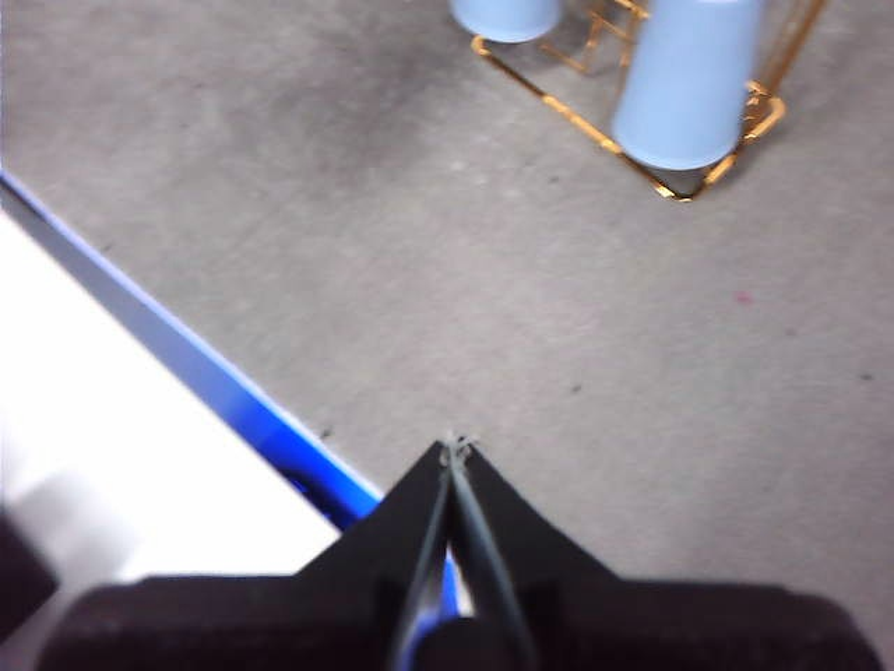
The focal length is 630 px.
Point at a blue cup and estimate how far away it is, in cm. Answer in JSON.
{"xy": [678, 118], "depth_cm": 39.5}
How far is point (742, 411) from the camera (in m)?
0.399
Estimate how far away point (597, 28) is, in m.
0.525
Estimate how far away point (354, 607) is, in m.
0.055
